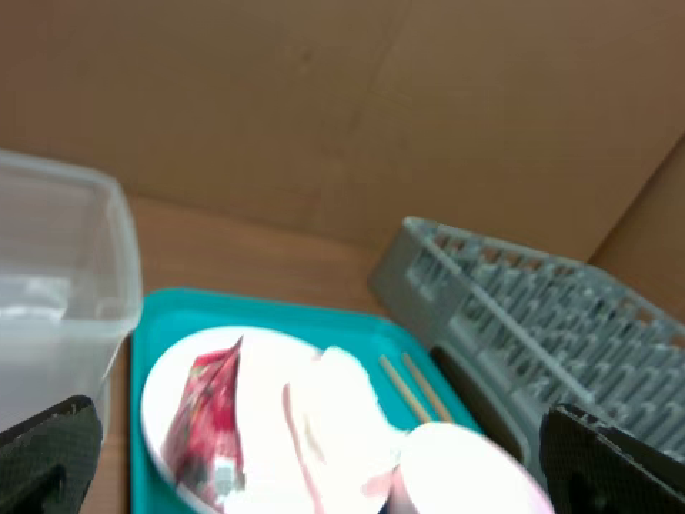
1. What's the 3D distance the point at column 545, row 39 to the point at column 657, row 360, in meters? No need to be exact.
0.48 m
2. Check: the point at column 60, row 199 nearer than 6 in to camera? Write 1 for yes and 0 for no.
0
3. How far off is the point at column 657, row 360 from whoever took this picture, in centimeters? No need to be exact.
65 cm
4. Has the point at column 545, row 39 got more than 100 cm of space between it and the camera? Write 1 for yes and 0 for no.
0
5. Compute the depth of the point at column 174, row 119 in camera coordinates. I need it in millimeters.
546 mm
